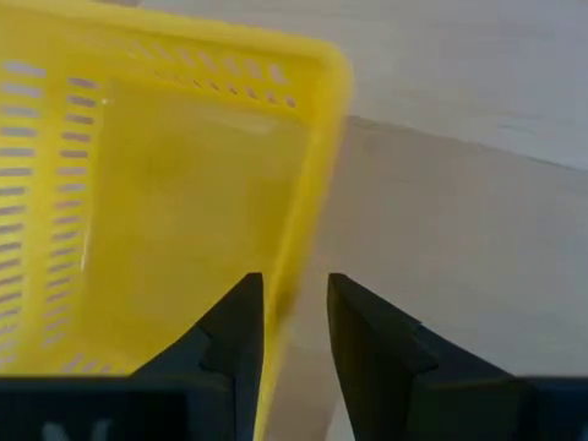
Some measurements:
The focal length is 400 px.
1. Give me the range from the camera to the spot at (25,300).
0.154 meters
2. Please tell me the depth of the spot at (256,190) as seen from the camera.
0.151 meters
3. From where this photo was taken, how far away is the spot at (508,268)?
0.138 meters
4. Could you estimate how far the spot at (86,45) is from the camera?
0.131 meters
5. In this picture, how far from the camera is the spot at (462,28)?
0.130 meters
6. Can you tell how far the spot at (403,259) is from the camera?
0.147 meters
7. Report the depth value at the spot at (348,31).
0.139 meters
